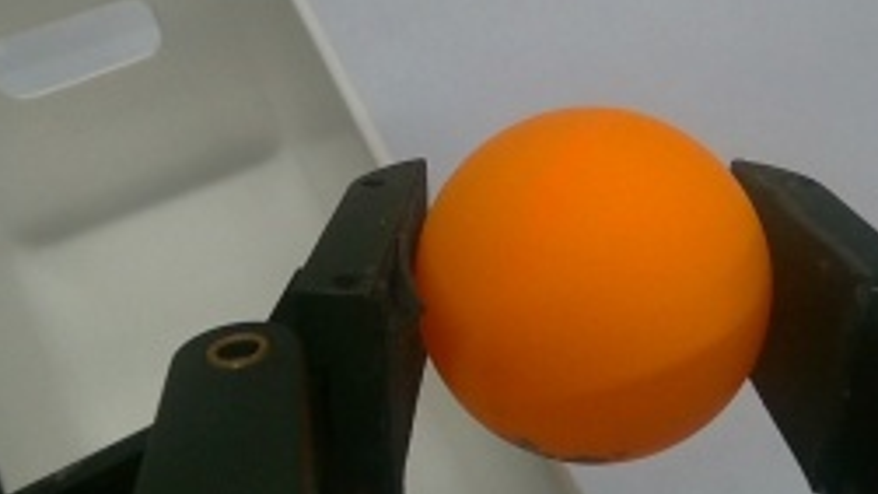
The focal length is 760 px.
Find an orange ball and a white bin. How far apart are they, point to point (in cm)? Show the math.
Orange ball: at (596, 275), depth ≈ 8.2 cm
White bin: at (82, 141), depth ≈ 21.3 cm
Gap in the image plane ≈ 13.1 cm
Depth gap = 21.3 - 8.2 = 13.1 cm
Straight-line distance = √(gap in the image plane² + depth gap²) = √(13.1² + 13.1²) = 18.5 cm
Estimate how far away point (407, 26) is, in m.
0.290
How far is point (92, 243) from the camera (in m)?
0.237
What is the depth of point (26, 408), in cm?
20.0
